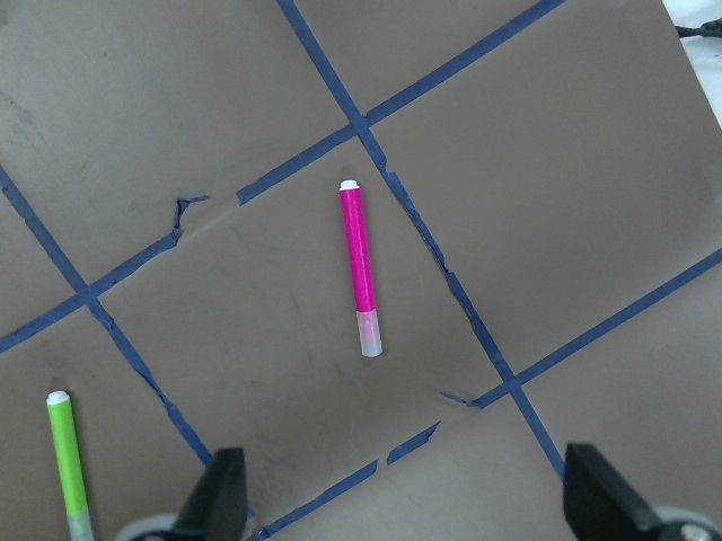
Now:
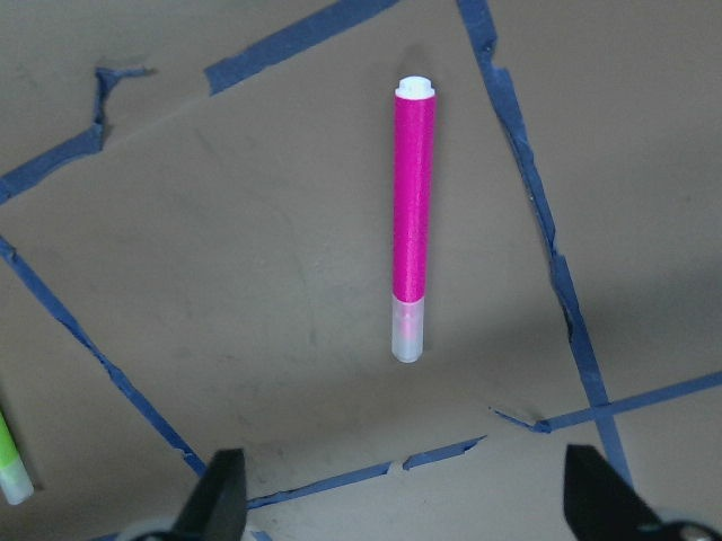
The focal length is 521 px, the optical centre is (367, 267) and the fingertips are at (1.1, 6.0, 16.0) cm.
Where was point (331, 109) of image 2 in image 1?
[306, 205]
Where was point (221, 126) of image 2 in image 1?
[246, 222]
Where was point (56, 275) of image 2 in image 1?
[138, 334]
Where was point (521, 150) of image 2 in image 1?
[412, 213]
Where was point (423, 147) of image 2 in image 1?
[358, 215]
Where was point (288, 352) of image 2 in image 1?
[294, 371]
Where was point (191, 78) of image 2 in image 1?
[229, 198]
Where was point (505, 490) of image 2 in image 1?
[467, 472]
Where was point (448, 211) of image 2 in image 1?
[380, 253]
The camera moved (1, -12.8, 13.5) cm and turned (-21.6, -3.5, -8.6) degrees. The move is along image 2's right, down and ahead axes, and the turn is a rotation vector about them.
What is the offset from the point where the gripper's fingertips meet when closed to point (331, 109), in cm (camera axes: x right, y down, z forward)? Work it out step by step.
Match in image 1: (306, 205)
Lens distortion: small
With the camera's turn undone = (306, 205) rotated by (21.6, 3.5, 8.6) degrees = (360, -20)
Shift in y = -20 - 109 = -129 px
Pixels from centre = -20 - 267 = -287 px
Depth = (focal length * move down - pixels from centre * move ahead) / shift = (521 * (-12.8) - (-287) * 13.5) / (-129) = (-6668.8 - (-3874.5)) / (-129) = -2794.3 / (-129) = 21.7 cm
Right of the camera = (x - centre x) * depth / focal length = (331 - 367) * 21.7 / 521 = -1.5 cm
Down from the camera = (y - centre y) * depth / focal length = (109 - 267) * 21.7 / 521 = -6.6 cm
From the fingertips = (right, down, depth) - fingertips = (-1.5, -6.6, 21.7) - (1.1, 6.0, 16.0) = (-2.6, -12.6, 5.7) cm
Would closing now pinch that exact spot? no
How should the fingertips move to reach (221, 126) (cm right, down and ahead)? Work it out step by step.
Match in image 1: (246, 222)
Lens distortion: small
With the camera's turn undone = (246, 222) rotated by (21.6, 3.5, 8.6) degrees = (292, -9)
Shift in y = -9 - 126 = -135 px
Pixels from centre = -9 - 267 = -276 px
Depth = (focal length * move down - pixels from centre * move ahead) / shift = (521 * (-12.8) - (-276) * 13.5) / (-135) = (-6668.8 - (-3726)) / (-135) = -2942.8 / (-135) = 21.8 cm
Right of the camera = (x - centre x) * depth / focal length = (221 - 367) * 21.8 / 521 = -6.1 cm
Down from the camera = (y - centre y) * depth / focal length = (126 - 267) * 21.8 / 521 = -5.9 cm
From the fingertips = (right, down, depth) - fingertips = (-6.1, -5.9, 21.8) - (1.1, 6.0, 16.0) = (-7.2, -11.9, 5.8) cm
Would closing now pinch that exact spot? no
